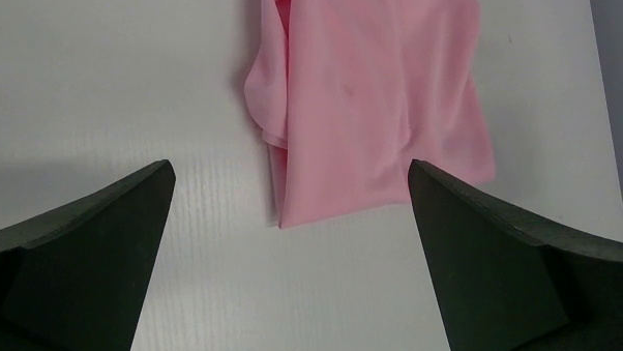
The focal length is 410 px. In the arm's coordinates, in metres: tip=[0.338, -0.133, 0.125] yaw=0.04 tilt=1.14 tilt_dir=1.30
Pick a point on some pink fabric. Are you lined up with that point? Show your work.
Pink fabric: pixel (359, 84)
Where the gripper would land if lowered straight down: (172, 184)
Gap right in the picture ≈ 0.135 m
Gap up in the picture ≈ 0.078 m
Picture right, in the arm's axes = (cos(yaw), sin(yaw)) = (cos(0.04), sin(0.04)) = (0.999, 0.040)
Picture up, in the arm's axes = (-sin(yaw), cos(yaw)) = (-0.040, 0.999)
Move = gap right × picture right + gap up × picture up = 0.135 × (0.999, 0.040) + 0.078 × (-0.040, 0.999) = (0.132, 0.083) m
Goal = tip + move = (0.338, -0.133) + (0.132, 0.083) = (0.470, -0.050) m
Distance to move = √(0.132² + 0.083²) = 0.156 m
Lined up (within 0.02 m)? 0.156 ≥ 0.02, so no
